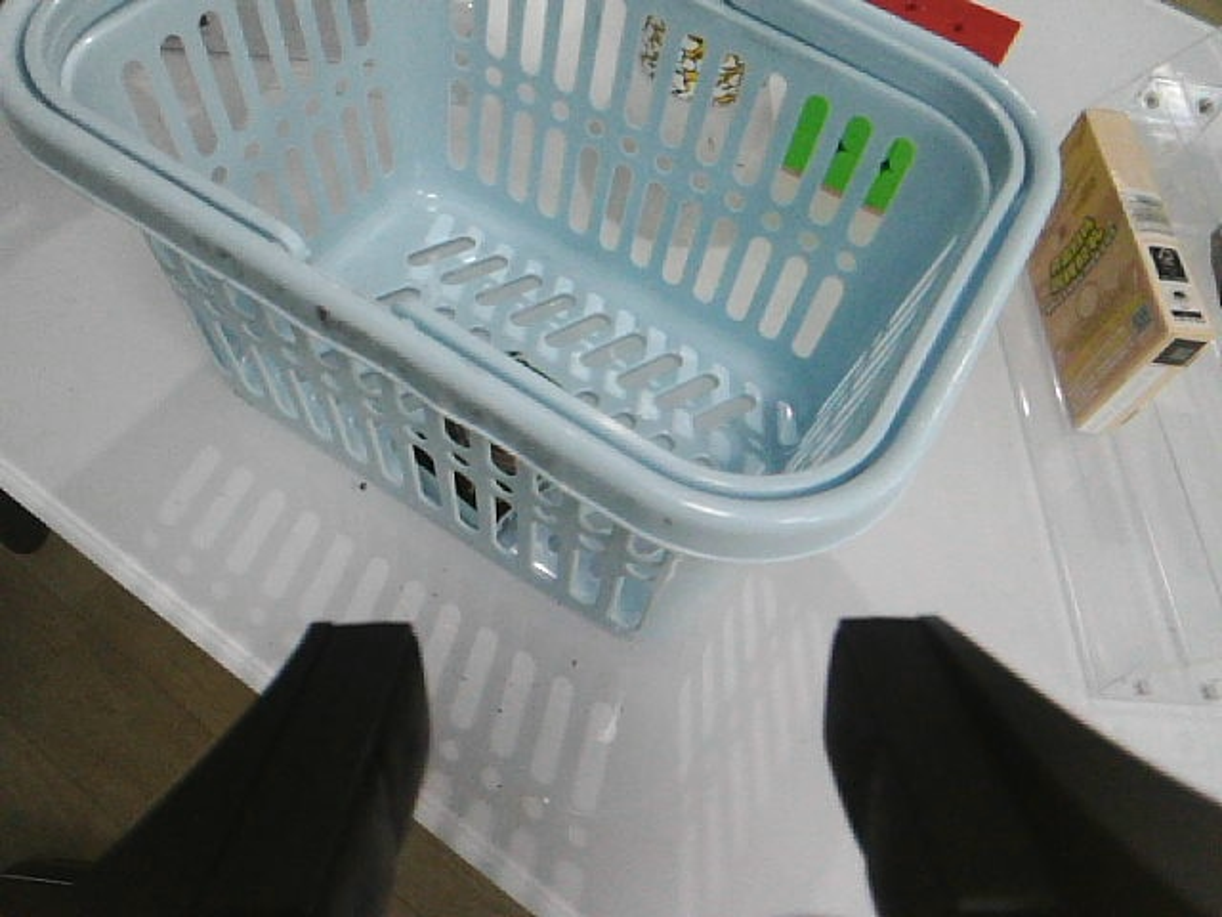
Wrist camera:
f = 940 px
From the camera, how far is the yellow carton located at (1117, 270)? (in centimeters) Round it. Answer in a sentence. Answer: Measured from the camera, the yellow carton located at (1117, 270) is 46cm away.
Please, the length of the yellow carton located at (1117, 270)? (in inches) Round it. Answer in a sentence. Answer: Physically, the yellow carton located at (1117, 270) is about 6in in length.
